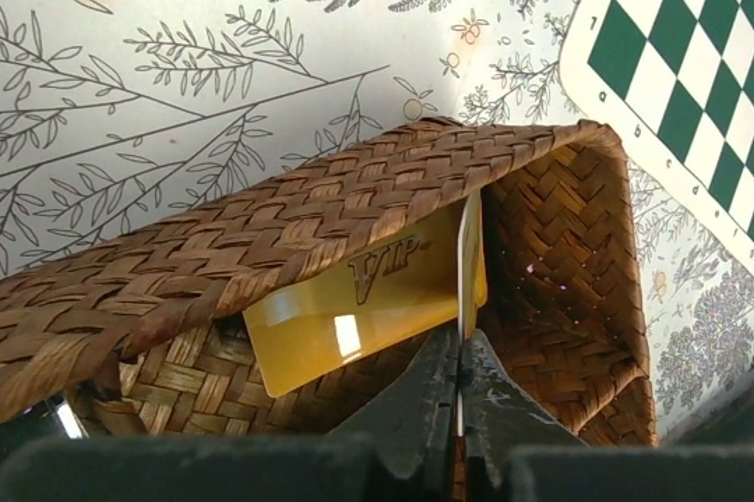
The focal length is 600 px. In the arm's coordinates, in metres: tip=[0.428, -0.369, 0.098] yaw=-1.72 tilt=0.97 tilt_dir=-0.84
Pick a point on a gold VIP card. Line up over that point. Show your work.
Gold VIP card: at (383, 296)
Going straight down, the gripper lands at: (336, 298)
Gap right in the image ≈ 0.016 m
Gap up in the image ≈ -0.002 m
Image right, in the arm's axes = (cos(yaw), sin(yaw)) = (cos(-1.72), sin(-1.72)) = (-0.149, -0.989)
Image up, in the arm's axes = (-sin(yaw), cos(yaw)) = (0.989, -0.149)
Move = gap right × image right + gap up × image up = 0.016 × (-0.149, -0.989) + (-0.002) × (0.989, -0.149) = (-0.004, -0.016) m
Target = tip + move = (0.428, -0.369) + (-0.004, -0.016) = (0.424, -0.385) m
Length of the move = √((-0.004)² + (-0.016)²) = 0.016 m
Lined up before the move (within 0.02 m)? 0.016 < 0.02, so yes
